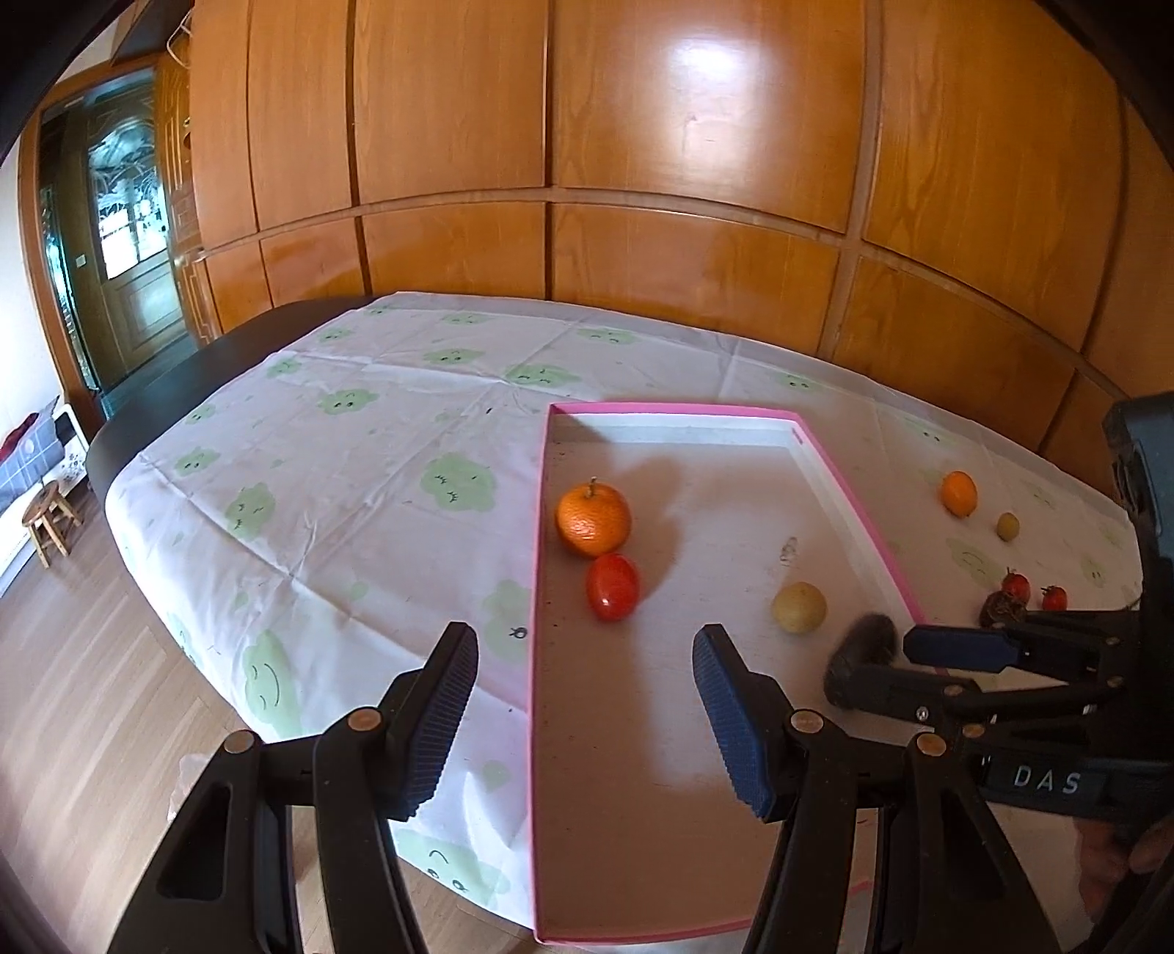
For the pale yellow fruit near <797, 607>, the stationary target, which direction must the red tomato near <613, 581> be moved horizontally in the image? right
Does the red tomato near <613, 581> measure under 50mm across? yep
